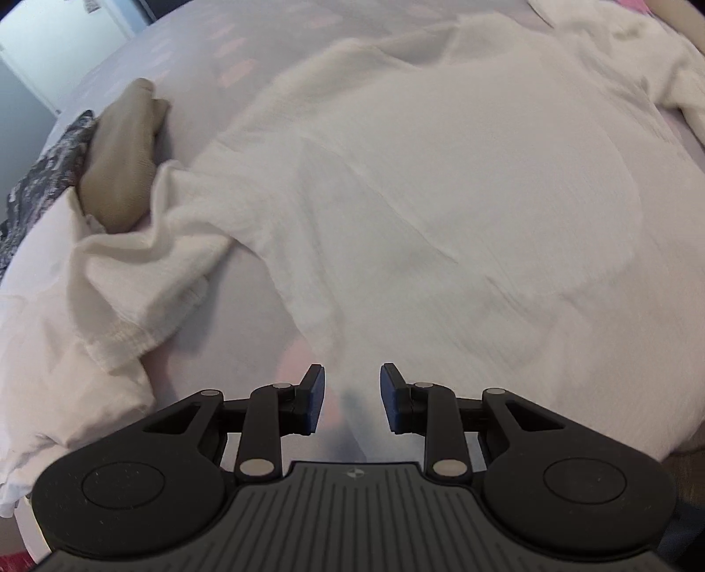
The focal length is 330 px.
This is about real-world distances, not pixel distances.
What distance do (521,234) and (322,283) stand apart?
150 mm

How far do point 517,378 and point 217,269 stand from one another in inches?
9.58

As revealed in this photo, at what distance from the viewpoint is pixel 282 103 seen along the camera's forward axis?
32.5cm

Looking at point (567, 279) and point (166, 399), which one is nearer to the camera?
point (567, 279)

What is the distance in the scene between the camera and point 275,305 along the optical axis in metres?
0.238

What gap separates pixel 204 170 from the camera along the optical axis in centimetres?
30.8

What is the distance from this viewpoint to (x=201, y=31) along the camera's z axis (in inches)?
21.44

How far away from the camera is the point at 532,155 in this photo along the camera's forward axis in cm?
24.0

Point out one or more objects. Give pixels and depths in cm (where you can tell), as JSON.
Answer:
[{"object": "dark floral fabric", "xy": [40, 185]}, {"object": "polka-dot bedspread", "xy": [247, 308], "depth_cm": 24.2}, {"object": "white garment", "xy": [441, 198], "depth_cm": 24.1}]

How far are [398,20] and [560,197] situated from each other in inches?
15.66

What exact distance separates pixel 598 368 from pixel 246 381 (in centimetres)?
24.9

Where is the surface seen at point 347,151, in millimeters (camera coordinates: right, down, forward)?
(-6, -128, 277)

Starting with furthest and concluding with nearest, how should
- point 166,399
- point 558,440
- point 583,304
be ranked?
point 166,399, point 583,304, point 558,440

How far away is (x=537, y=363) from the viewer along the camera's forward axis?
7.31 inches

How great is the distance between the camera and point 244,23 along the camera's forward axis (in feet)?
1.612

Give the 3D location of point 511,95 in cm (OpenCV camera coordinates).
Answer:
(16.9, -21.3, 27.6)

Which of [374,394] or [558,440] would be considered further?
[374,394]

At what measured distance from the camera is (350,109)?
300 millimetres
